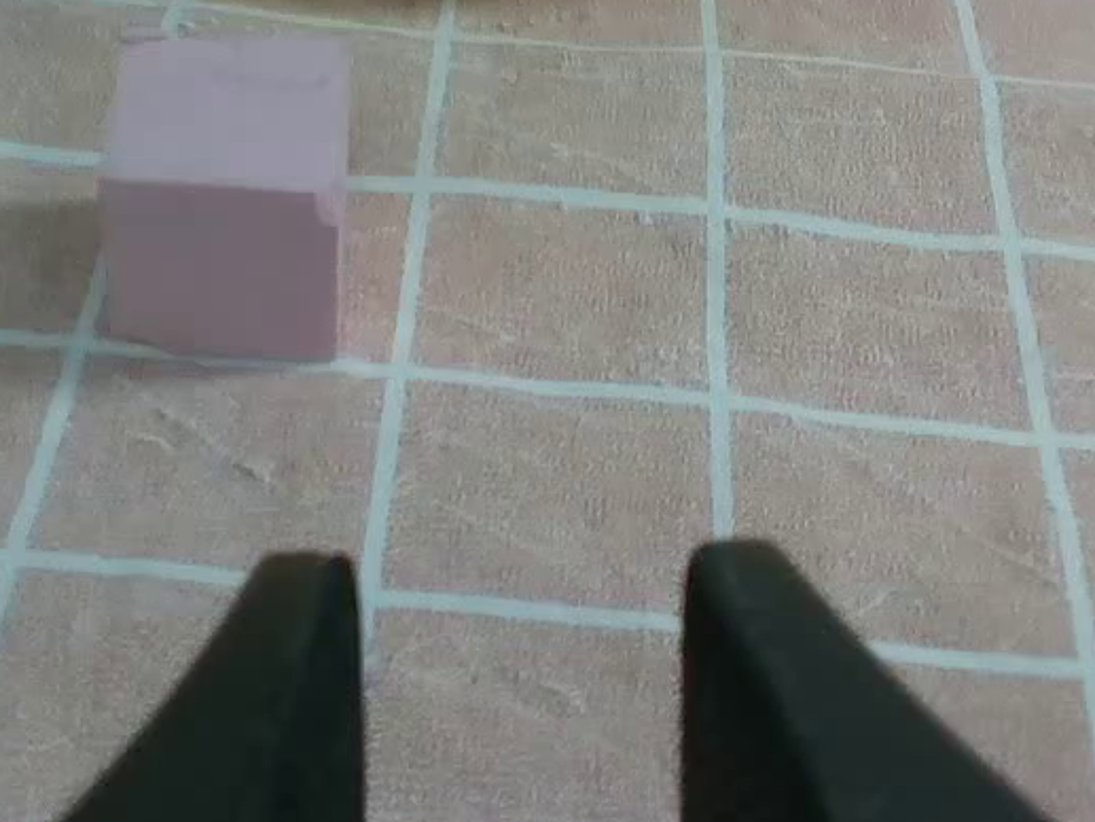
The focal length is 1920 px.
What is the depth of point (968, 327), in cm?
30.5
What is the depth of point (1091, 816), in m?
0.243
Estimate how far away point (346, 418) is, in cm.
28.4
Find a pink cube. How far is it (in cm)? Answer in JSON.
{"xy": [223, 183], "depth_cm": 26.8}
